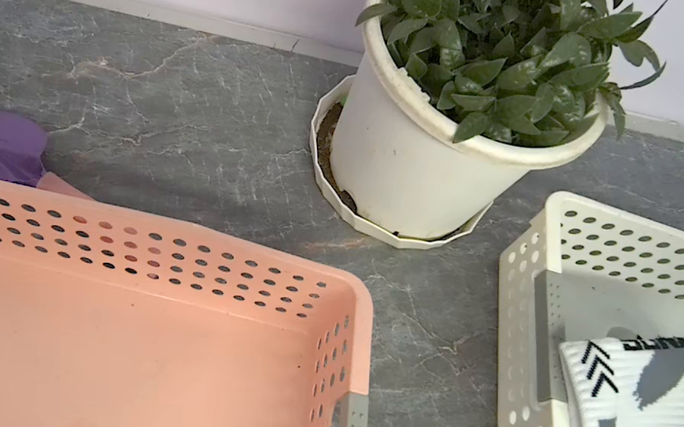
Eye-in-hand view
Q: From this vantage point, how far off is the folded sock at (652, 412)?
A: Approximately 0.357 metres.
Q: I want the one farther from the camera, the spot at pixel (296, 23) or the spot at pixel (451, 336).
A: Looks like the spot at pixel (296, 23).
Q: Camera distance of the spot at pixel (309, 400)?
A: That's 0.339 metres.
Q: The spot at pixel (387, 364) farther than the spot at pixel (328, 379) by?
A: Estimated 0.070 metres.
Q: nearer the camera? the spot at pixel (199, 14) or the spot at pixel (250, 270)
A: Looks like the spot at pixel (250, 270).
